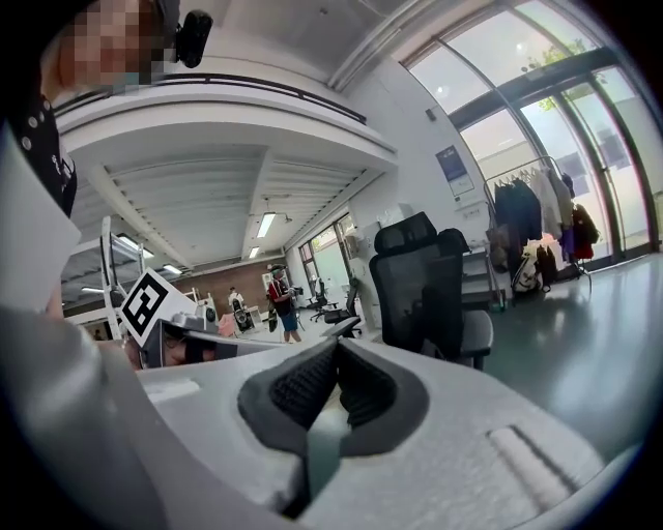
Is there a chair in view? Return a boolean.
Answer:
True
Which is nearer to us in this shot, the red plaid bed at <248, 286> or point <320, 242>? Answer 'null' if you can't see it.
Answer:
null
Which is at a greater distance from the camera, point <313, 175> or point <406, 225>?
Answer:
Point <313, 175>.
Point <335, 204> from point <369, 232>, distance? (in metres)
Answer:
1.51 metres.
